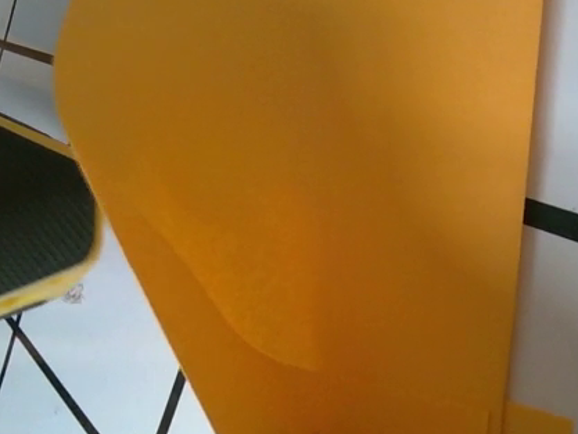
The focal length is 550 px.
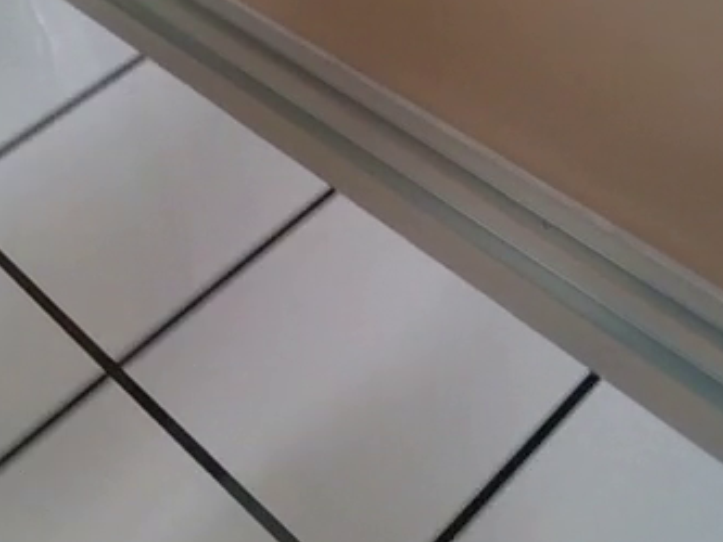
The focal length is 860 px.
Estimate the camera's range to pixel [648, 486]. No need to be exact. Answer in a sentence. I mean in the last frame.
From the lens, pixel [648, 486] is about 23 centimeters away.

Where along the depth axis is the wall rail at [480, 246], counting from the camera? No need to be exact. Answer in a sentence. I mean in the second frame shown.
The depth of the wall rail at [480, 246] is 27 centimeters.

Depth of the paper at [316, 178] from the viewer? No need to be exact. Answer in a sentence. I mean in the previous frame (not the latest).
In camera coordinates, the paper at [316, 178] has a depth of 11 centimeters.

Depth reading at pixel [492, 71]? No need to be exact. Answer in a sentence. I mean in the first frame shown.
The camera is separated from pixel [492, 71] by 9 centimeters.

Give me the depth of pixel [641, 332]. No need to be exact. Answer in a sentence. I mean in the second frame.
Pixel [641, 332] sits 26 centimeters from the camera.

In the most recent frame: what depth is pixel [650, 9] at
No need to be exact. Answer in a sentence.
The scene depth at pixel [650, 9] is 26 centimeters.

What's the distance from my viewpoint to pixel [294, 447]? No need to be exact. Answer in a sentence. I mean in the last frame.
The distance between the lens and pixel [294, 447] is 23 centimeters.

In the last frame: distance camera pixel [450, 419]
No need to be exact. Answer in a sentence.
Along the camera's viewing axis, pixel [450, 419] is 24 centimeters out.

